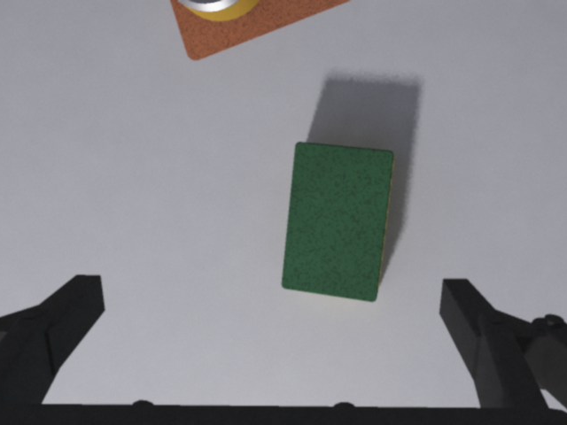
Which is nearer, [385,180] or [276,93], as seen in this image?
[385,180]

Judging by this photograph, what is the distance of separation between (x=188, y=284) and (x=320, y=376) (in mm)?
141

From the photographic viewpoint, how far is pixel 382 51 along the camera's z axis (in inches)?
15.44

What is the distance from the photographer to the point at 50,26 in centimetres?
46.0

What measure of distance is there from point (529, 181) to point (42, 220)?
0.427 m

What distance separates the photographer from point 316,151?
1.230 ft

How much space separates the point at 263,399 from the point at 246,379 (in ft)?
0.076

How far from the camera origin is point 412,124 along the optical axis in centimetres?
39.1

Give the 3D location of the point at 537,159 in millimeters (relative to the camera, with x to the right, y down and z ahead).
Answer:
(193, -40, 371)

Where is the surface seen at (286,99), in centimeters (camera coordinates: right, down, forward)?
(0.3, -9.4, 41.4)

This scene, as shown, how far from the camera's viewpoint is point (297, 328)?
1.403 feet

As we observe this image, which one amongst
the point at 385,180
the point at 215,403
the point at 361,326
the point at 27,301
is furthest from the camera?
the point at 27,301

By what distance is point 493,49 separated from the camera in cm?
37.3

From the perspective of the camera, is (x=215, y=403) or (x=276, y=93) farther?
(x=215, y=403)

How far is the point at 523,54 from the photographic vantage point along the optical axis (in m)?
0.368

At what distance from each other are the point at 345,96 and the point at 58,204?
28.1cm

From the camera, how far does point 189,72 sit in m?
0.432

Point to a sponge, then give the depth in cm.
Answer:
(337, 220), 37.5 cm
